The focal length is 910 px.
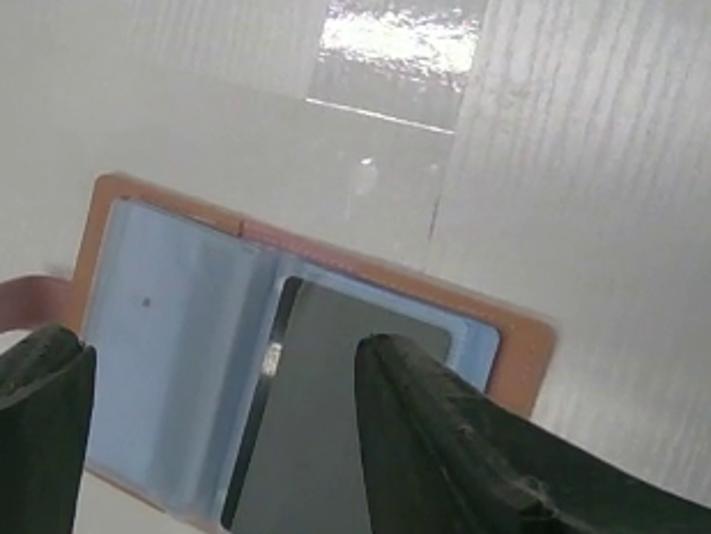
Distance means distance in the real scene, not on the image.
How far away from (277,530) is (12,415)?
0.202 m

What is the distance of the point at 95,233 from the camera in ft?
1.008

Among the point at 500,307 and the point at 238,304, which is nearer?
the point at 500,307

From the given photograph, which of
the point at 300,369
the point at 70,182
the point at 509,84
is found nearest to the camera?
the point at 509,84

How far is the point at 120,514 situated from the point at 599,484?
259 mm

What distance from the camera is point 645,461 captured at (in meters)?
0.255

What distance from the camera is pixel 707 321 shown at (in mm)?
248

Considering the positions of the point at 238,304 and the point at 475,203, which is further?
the point at 238,304

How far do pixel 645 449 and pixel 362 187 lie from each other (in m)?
0.107

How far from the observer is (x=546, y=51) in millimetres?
257

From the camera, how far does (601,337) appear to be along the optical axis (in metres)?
0.257

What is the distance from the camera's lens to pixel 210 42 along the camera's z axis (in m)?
0.291

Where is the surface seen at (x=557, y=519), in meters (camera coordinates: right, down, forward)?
(0.015, 0.020, 0.073)

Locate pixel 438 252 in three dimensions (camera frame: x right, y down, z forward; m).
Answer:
(0.023, -0.005, 0.270)

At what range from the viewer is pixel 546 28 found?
0.842 ft

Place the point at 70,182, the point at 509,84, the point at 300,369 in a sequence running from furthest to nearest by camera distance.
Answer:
the point at 70,182 > the point at 300,369 > the point at 509,84

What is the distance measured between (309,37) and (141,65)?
2.44 inches

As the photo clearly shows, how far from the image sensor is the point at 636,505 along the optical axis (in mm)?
80

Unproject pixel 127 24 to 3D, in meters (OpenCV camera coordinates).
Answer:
(-0.078, -0.084, 0.301)

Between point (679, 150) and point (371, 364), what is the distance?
14.5 cm

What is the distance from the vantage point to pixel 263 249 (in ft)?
0.933

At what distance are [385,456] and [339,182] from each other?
162mm

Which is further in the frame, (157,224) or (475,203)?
(157,224)
